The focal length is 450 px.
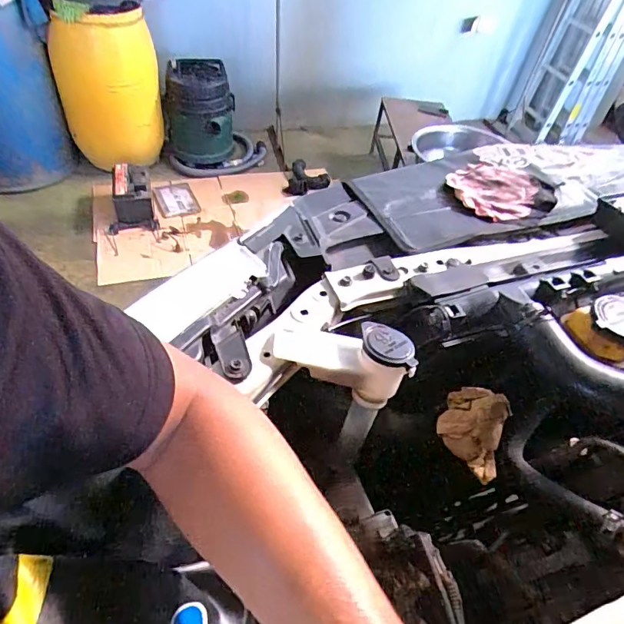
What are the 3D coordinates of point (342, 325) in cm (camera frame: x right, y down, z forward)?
(3.6, 1.6, 53.3)

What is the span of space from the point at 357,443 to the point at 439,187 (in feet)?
1.45

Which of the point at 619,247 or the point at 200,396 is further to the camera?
the point at 619,247

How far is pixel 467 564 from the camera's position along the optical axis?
1.800ft

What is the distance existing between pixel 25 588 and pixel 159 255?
7.381 feet

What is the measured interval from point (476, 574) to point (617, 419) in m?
0.24

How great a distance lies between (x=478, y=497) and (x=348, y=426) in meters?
0.19

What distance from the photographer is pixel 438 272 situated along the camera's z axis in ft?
1.92

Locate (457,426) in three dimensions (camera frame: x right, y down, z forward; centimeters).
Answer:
(16.7, 13.0, 51.9)

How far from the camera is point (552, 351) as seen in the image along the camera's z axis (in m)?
0.51

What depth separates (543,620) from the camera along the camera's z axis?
49.5 cm

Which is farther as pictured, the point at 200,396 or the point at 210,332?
the point at 210,332

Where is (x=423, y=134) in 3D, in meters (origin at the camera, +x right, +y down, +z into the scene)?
(0.564, -0.894, 2.291)

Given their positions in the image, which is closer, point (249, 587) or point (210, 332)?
point (249, 587)

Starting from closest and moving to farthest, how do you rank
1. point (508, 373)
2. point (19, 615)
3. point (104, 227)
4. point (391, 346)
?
point (19, 615)
point (391, 346)
point (508, 373)
point (104, 227)

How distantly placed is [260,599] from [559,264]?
55.4 centimetres

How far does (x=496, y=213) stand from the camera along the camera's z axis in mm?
679

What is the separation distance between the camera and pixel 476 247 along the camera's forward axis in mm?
617

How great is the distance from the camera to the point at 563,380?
0.51 meters

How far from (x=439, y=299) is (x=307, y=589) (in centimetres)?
37.7

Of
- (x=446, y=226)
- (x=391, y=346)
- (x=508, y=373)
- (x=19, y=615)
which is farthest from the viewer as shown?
(x=446, y=226)

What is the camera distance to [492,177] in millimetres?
769

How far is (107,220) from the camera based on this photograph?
2.56m
